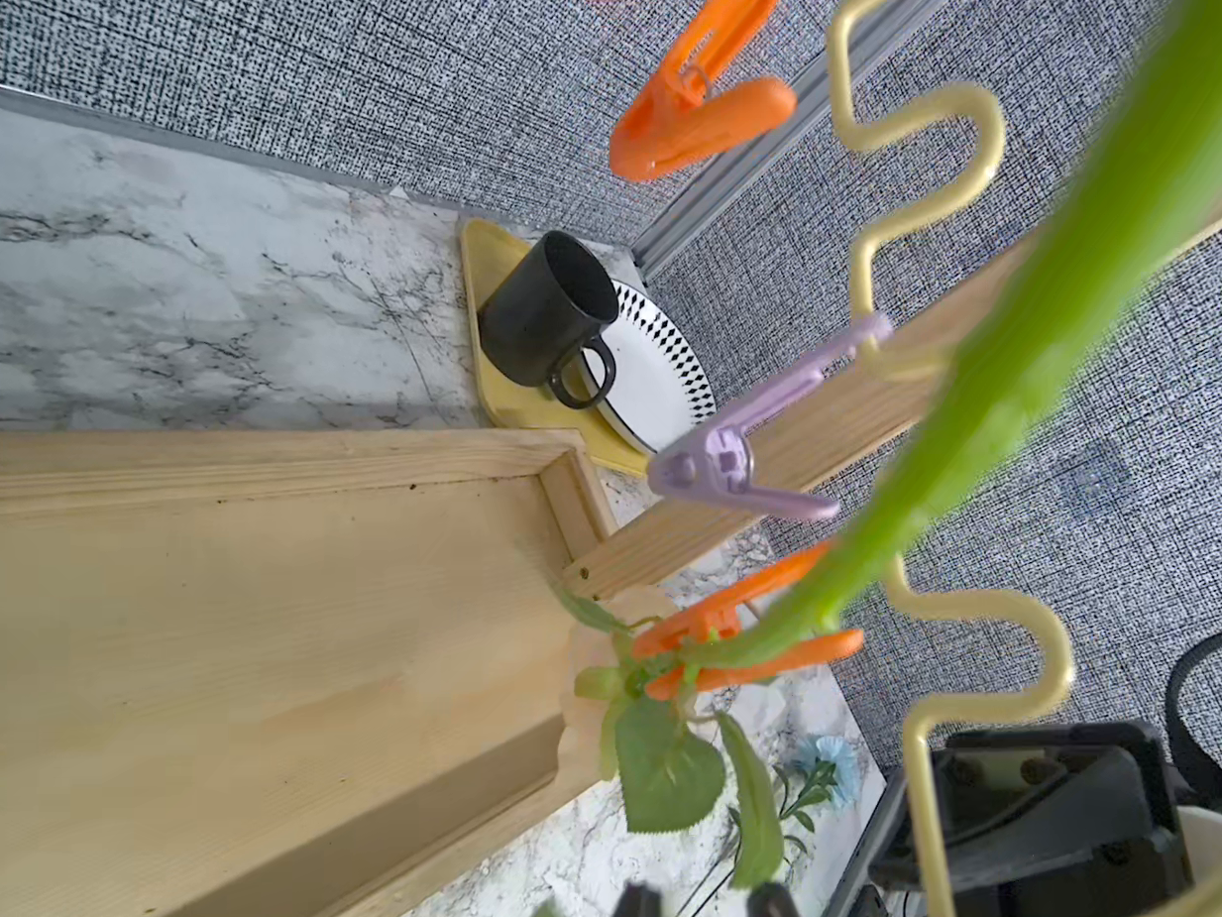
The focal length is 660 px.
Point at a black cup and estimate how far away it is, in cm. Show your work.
Location: (550, 312)
Edges: (516, 382), (608, 275)
Apparent span = sqrt((608 - 516)**2 + (382 - 275)**2) = 141 px
Real span ~ 11.5 cm
Distance = focal length * real span / apparent span = 660 * 11.5 / 141 = 53.8 cm
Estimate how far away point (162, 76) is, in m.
0.413
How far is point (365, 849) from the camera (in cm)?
34.7
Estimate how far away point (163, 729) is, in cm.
30.2
